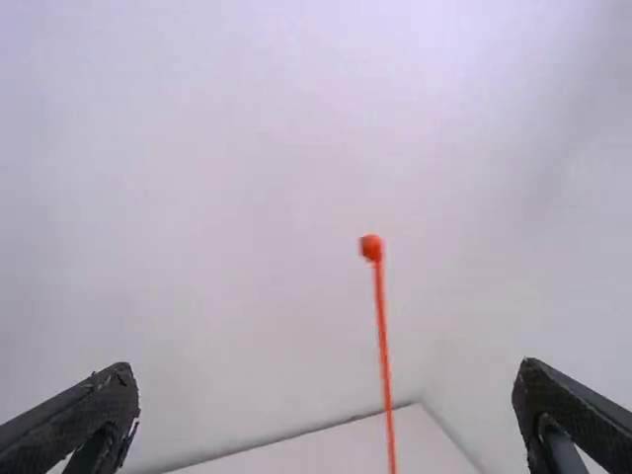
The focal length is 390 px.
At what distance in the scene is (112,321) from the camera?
0.429 meters

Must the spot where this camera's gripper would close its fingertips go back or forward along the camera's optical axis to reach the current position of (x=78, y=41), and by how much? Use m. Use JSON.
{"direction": "forward", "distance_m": 0.203}

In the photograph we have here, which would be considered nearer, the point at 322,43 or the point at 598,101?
the point at 322,43

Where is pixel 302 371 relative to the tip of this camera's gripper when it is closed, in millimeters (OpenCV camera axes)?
(-39, 195, 580)

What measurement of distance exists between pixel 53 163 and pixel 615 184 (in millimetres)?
939

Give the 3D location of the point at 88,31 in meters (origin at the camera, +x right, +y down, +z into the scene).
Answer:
(-0.184, -0.163, 0.297)

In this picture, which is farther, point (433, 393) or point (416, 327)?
point (433, 393)

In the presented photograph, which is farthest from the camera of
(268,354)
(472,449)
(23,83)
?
(472,449)

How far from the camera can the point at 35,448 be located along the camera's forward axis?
0.063m

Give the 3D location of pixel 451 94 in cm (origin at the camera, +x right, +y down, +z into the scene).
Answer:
(17.9, -20.6, 53.9)

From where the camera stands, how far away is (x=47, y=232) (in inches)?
13.83

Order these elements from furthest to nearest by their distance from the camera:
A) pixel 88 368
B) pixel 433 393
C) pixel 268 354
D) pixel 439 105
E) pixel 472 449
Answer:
pixel 433 393 → pixel 472 449 → pixel 268 354 → pixel 439 105 → pixel 88 368

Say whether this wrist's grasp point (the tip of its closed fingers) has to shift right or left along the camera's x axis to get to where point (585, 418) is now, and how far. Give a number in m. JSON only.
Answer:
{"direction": "right", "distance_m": 0.047}

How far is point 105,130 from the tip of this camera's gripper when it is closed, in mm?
338

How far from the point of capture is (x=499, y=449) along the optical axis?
2.892 feet

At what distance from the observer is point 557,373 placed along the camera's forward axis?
0.266 feet

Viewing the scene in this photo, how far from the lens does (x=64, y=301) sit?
1.278 feet

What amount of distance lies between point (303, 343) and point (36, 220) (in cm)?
41.5

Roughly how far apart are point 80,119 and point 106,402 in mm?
321

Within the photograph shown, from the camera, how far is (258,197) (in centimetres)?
45.4

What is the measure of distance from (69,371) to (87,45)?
34.3 centimetres

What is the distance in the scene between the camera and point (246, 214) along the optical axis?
1.498ft

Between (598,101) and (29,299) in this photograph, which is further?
(598,101)

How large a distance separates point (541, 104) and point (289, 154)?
496 millimetres

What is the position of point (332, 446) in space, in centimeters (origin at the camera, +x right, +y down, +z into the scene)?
(1.6, 41.7, 77.5)

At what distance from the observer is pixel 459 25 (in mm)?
484

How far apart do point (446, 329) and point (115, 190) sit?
2.523ft
